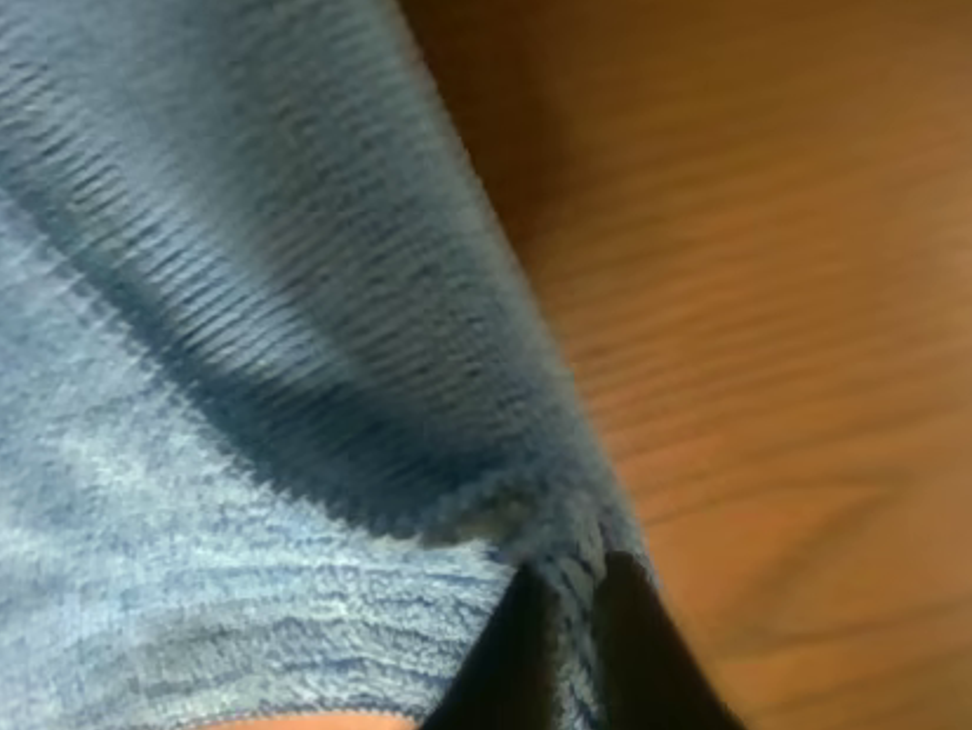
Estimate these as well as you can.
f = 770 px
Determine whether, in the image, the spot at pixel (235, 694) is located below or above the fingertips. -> below
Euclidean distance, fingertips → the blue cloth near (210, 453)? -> ~6.9 centimeters
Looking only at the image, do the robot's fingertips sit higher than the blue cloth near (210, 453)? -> no
